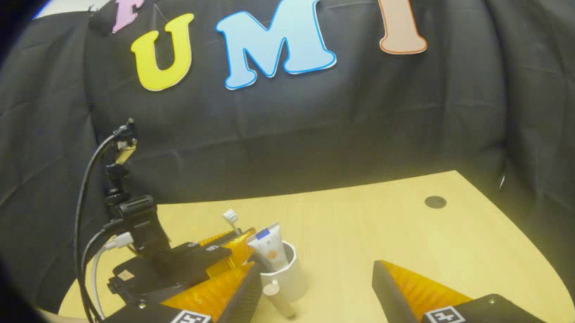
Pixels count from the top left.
[request] Determine the distance from pixel (x=172, y=86) to the desk at pixel (x=357, y=227). Give it in cm.
[reply] 76.7
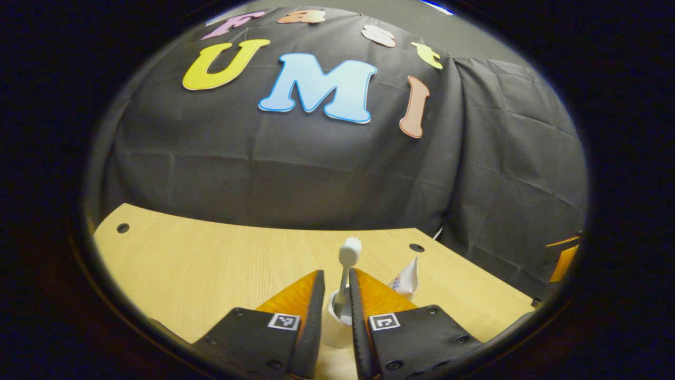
[request] Determine the distance from pixel (x=369, y=74) to pixel (x=296, y=124). Give it in cm.
[reply] 39.8
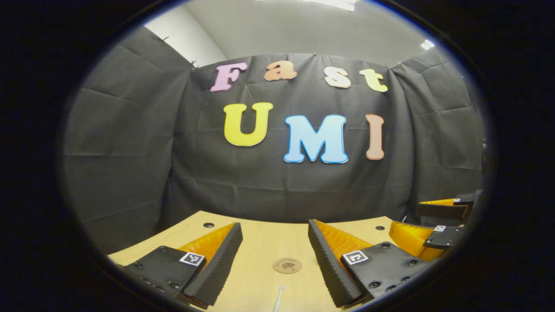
[request] Determine the distance from the pale wooden table at pixel (x=261, y=235) to the round brown coaster at pixel (x=287, y=264). Give it in cm.
[reply] 23.8
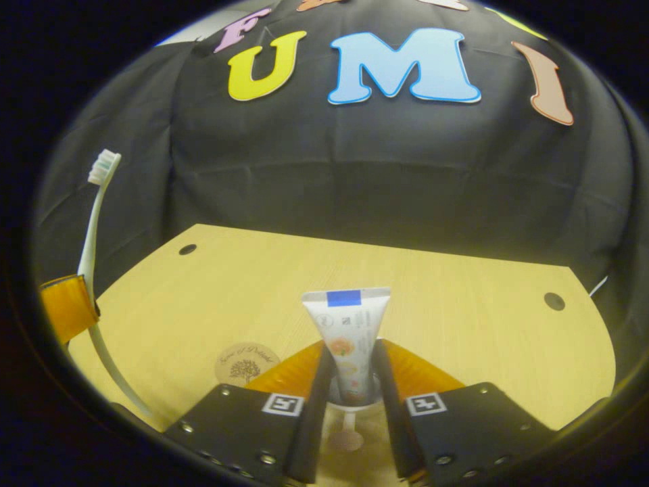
[request] Determine the distance from the toothpaste at pixel (x=348, y=338) to the cup at pixel (x=349, y=405). Give it in cm.
[reply] 7.0
